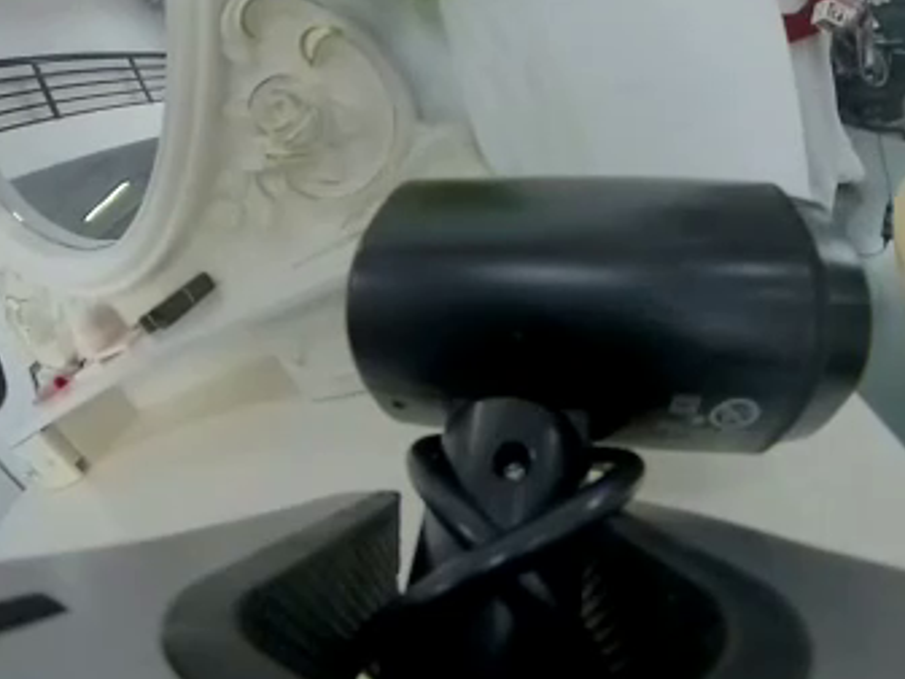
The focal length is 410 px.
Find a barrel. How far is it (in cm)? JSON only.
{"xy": [610, 308], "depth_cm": 8.7}
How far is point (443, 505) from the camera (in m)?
0.086
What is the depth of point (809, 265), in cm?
7.6
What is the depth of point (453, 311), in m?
0.096
